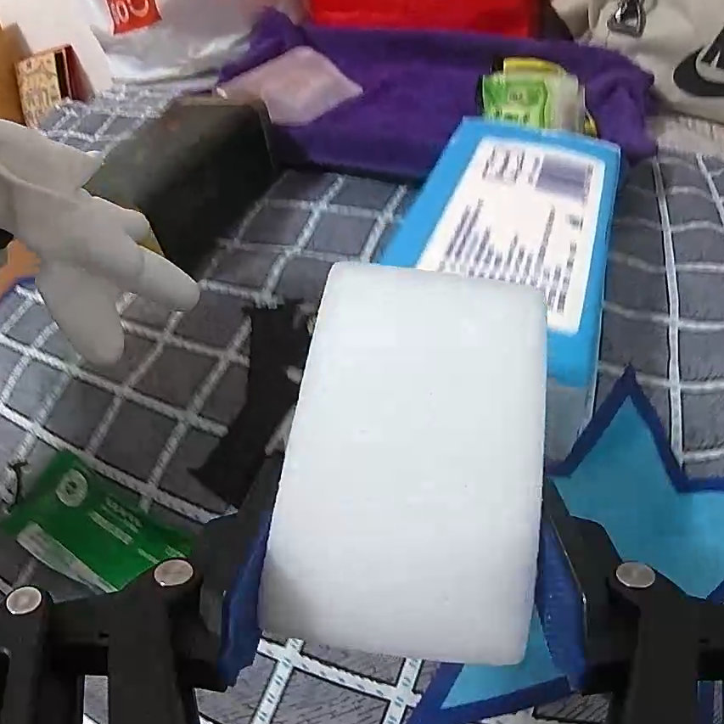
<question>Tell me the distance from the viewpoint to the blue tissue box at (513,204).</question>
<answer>21.5 centimeters</answer>
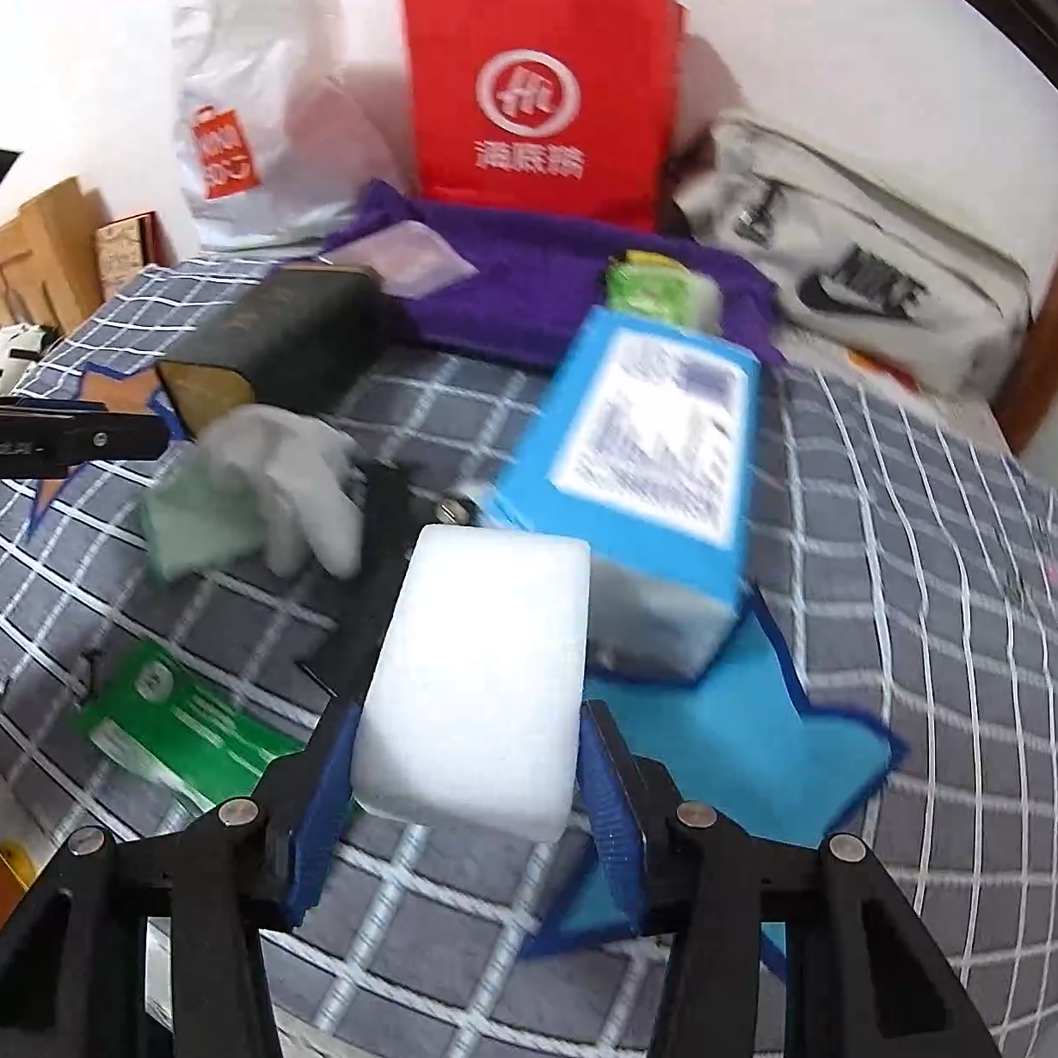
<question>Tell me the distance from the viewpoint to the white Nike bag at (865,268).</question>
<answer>28.1 centimeters</answer>
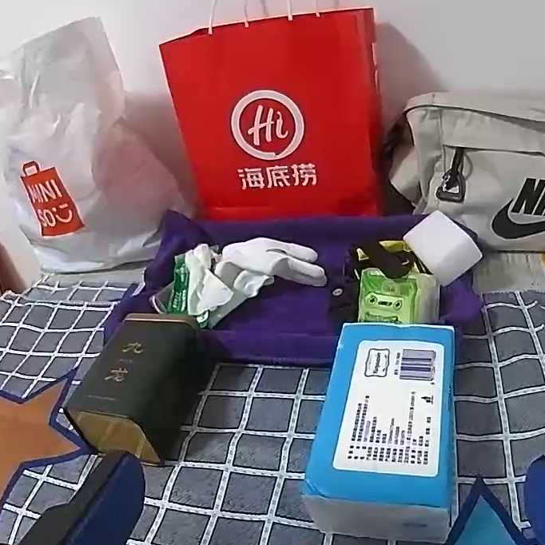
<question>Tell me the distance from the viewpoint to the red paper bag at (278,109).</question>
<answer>50.6 centimeters</answer>
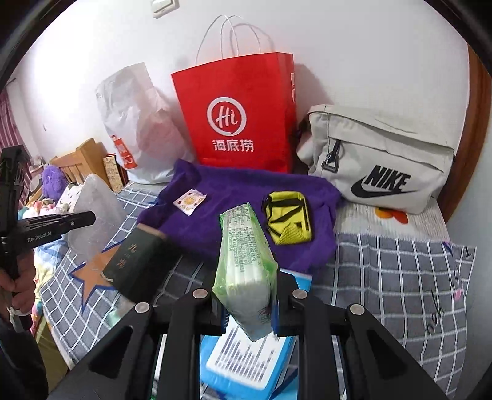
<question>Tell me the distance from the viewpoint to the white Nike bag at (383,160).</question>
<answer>26.4 centimeters</answer>
